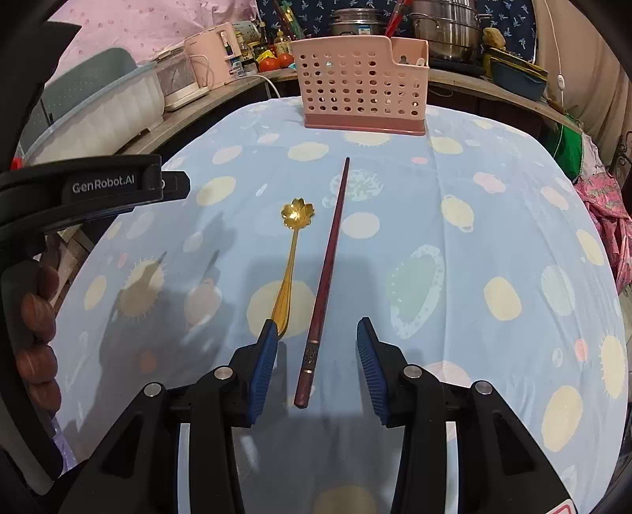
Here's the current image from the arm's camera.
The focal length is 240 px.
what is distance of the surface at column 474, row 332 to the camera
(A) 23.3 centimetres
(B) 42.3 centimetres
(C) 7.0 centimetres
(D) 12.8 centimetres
(D)

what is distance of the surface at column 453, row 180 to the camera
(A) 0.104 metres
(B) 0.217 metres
(B)

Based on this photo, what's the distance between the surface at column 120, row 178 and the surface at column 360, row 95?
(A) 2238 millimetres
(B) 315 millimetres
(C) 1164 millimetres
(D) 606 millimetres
(B)

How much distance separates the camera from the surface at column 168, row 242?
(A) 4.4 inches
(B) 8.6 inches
(B)

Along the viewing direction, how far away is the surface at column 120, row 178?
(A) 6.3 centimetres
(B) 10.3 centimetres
(A)

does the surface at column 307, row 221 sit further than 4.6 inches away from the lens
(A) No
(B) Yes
(B)

